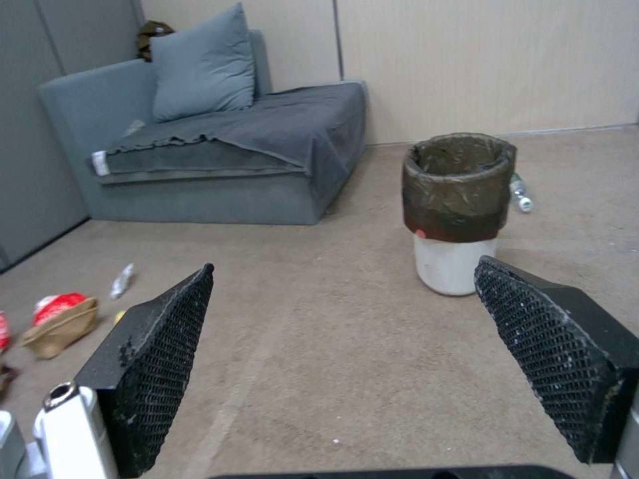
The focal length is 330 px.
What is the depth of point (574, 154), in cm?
128.1
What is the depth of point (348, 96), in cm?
143.4
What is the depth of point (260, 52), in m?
1.798
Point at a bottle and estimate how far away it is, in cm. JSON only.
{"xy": [524, 200], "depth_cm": 103.1}
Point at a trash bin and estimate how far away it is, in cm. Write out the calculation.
Position in the image: (469, 191)
Edges: (402, 204), (505, 220)
Size in pixels = √((505 − 402)² + (220 − 204)²) = 104 px
True size ≈ 23.5 cm
Distance = focal length × true size / size in pixels = 330 × 23.5 / 104 = 74.6 cm
